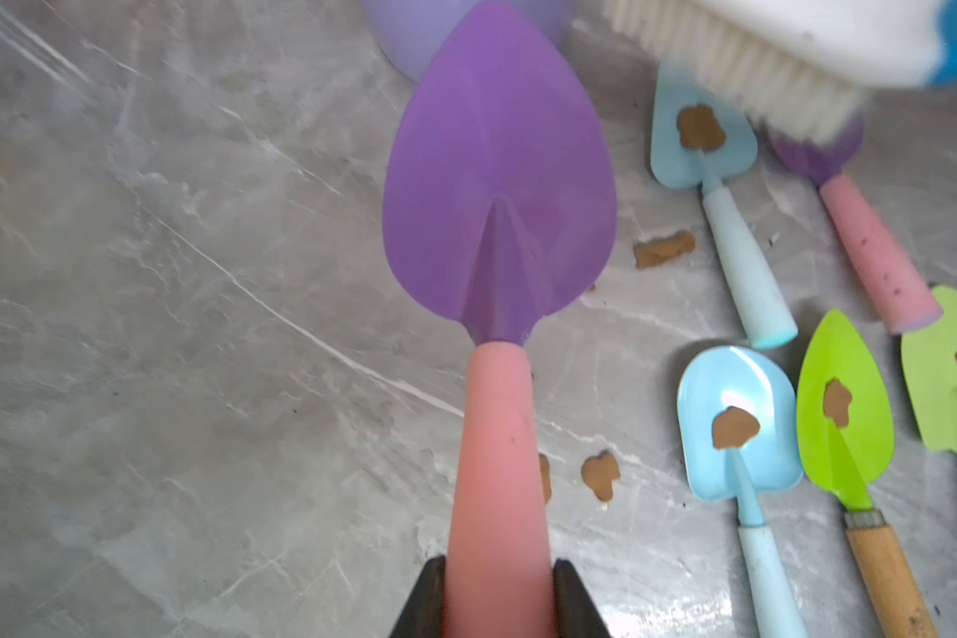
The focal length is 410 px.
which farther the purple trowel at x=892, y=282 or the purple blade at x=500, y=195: the purple trowel
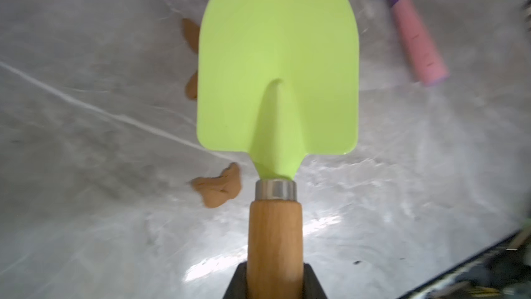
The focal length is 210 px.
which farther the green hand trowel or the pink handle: the pink handle
